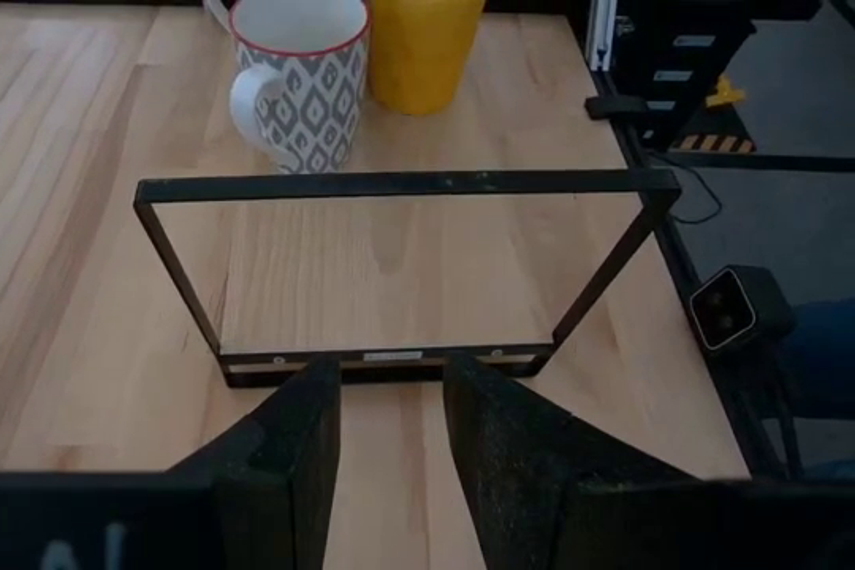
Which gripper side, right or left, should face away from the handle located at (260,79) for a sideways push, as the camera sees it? right
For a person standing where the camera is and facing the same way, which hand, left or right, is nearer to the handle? left
